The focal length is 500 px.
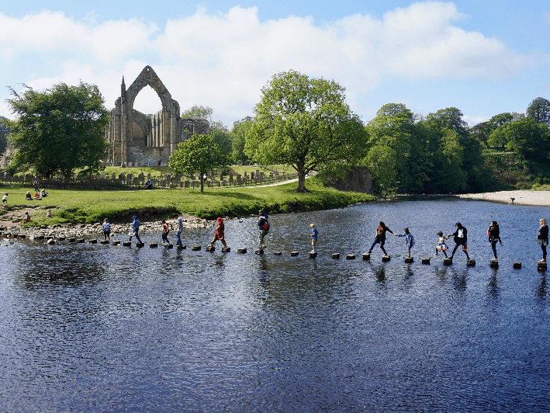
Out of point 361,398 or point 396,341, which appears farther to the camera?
point 396,341

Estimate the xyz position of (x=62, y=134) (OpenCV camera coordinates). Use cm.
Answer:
(-3228, -1089, 7619)

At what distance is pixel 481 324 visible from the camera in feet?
62.5

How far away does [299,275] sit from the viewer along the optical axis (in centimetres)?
2778

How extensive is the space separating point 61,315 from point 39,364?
495 centimetres

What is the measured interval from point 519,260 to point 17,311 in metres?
28.2

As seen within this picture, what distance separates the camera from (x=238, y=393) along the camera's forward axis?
13763 mm

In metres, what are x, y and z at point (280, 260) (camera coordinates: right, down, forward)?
(0.34, 3.45, 32.29)

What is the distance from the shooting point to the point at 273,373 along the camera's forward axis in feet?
49.1

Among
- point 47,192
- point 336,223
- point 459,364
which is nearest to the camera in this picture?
point 459,364

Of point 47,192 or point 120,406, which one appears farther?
point 47,192

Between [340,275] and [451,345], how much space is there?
36.0 ft

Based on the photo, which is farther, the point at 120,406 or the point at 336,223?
the point at 336,223

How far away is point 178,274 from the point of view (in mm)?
27923

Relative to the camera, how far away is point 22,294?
23582 millimetres

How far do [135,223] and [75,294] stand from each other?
14.4 metres

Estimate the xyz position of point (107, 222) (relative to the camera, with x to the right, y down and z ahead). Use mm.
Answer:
(-12922, 1227, 38727)

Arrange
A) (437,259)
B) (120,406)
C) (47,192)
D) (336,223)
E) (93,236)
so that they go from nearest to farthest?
(120,406) < (437,259) < (93,236) < (336,223) < (47,192)

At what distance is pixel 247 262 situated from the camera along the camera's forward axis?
31.5m

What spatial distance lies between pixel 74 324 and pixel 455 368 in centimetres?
1367

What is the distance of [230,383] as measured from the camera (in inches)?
564

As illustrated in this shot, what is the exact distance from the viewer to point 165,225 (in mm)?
37907

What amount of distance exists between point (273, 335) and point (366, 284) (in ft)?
29.0
